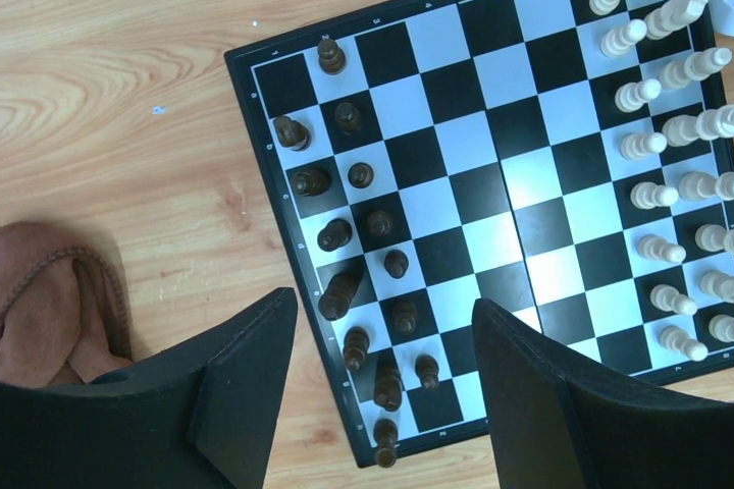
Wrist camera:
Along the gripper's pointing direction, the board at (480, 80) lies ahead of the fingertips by 16.6cm.
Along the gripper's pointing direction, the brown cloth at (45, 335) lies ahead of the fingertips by 4.1cm.
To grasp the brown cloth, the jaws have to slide left.
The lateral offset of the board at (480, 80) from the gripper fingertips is 5.5cm right.
